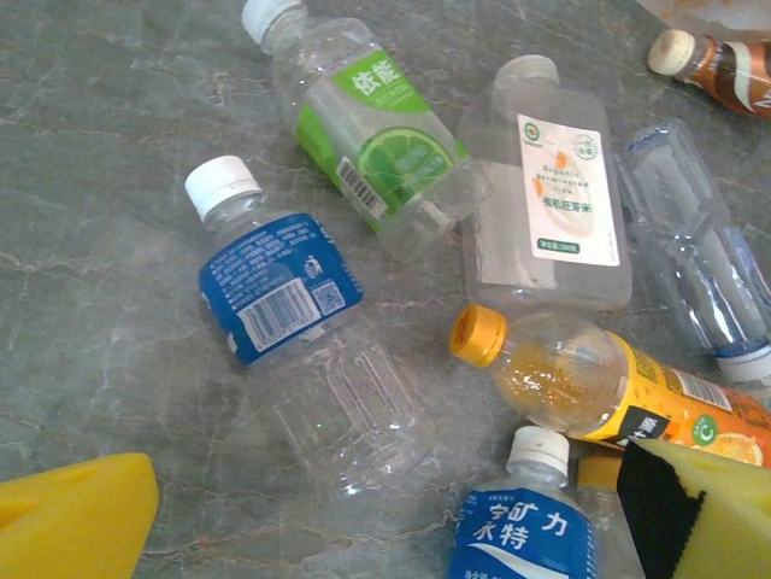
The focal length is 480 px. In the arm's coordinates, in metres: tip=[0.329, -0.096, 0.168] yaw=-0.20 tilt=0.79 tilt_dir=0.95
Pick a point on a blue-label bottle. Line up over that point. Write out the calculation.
Blue-label bottle: at (302, 339)
Where the gripper would land: (284, 440)
Gap right in the picture ~ 0.003 m
Gap up in the picture ~ 0.039 m
Picture right, in the arm's axes = (cos(yaw), sin(yaw)) = (cos(-0.20), sin(-0.20)) = (0.980, -0.199)
Picture up, in the arm's axes = (-sin(yaw), cos(yaw)) = (0.199, 0.980)
Move = gap right * picture right + gap up * picture up = 0.003 * (0.980, -0.199) + 0.039 * (0.199, 0.980) = (0.011, 0.038) m
New position = tip + move = (0.329, -0.096) + (0.011, 0.038) = (0.340, -0.058) m
Distance to move = sqrt(0.011**2 + 0.038**2) = 0.040 m
Lined up to begin with (within 0.02 m)? 0.040 >= 0.02, so no
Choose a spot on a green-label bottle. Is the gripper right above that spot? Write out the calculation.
Green-label bottle: at (375, 134)
Where the gripper would land: (284, 440)
Gap right in the picture ~ 0.036 m
Gap up in the picture ~ 0.142 m
Picture right, in the arm's axes = (cos(yaw), sin(yaw)) = (cos(-0.20), sin(-0.20)) = (0.980, -0.199)
Picture up, in the arm's axes = (-sin(yaw), cos(yaw)) = (0.199, 0.980)
Move = gap right * picture right + gap up * picture up = 0.036 * (0.980, -0.199) + 0.142 * (0.199, 0.980) = (0.064, 0.132) m
New position = tip + move = (0.329, -0.096) + (0.064, 0.132) = (0.393, 0.036) m
Distance to move = sqrt(0.064**2 + 0.132**2) = 0.147 m
Lined up (within 0.02 m)? 0.147 >= 0.02, so no
